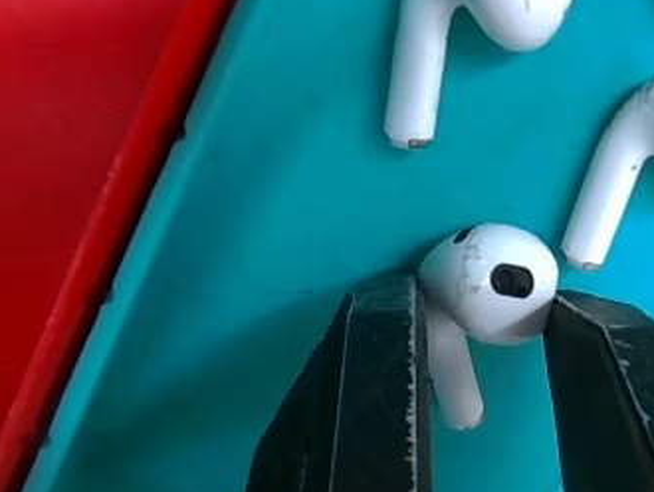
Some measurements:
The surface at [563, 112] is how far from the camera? Roughly 95 mm from the viewpoint.
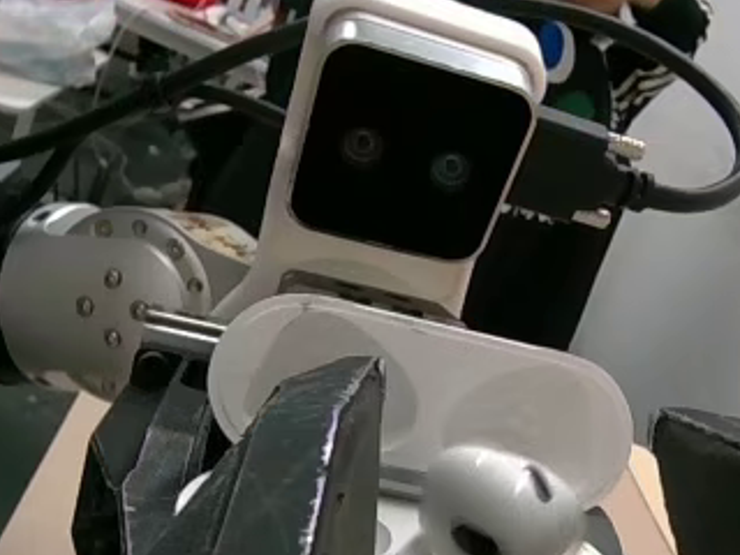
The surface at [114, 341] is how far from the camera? Roughly 272 mm from the viewpoint.
